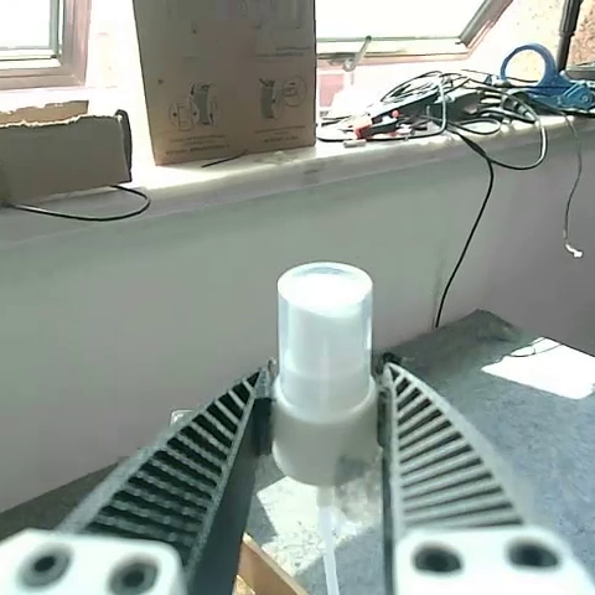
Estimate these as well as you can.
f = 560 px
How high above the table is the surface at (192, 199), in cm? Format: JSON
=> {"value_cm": 24.5}
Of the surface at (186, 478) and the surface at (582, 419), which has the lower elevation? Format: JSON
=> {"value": "surface at (582, 419)"}
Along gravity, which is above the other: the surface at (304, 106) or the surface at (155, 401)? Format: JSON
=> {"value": "surface at (304, 106)"}
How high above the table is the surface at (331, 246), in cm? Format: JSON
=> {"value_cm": 15.7}
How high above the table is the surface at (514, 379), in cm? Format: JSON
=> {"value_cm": 0.0}
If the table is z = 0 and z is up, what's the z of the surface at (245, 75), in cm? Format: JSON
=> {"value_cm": 33.5}
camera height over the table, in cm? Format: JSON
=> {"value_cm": 35.2}
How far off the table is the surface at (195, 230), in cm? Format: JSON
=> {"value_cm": 20.9}
